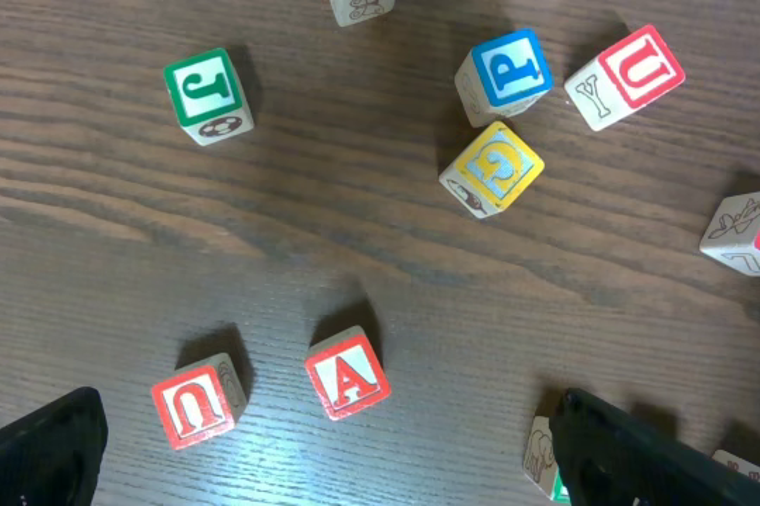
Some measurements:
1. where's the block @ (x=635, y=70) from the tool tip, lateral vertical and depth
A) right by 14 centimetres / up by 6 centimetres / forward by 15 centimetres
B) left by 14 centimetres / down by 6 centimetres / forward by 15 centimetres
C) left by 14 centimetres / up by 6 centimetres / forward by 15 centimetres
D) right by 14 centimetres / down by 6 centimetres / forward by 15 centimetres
A
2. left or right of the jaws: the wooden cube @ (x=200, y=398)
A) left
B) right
A
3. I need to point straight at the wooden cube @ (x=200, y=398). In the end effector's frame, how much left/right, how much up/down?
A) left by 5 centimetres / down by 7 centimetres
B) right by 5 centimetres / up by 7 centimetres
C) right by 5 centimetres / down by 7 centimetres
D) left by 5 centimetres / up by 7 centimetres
A
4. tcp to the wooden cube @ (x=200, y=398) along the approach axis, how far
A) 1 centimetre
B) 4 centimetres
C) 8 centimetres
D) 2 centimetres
C
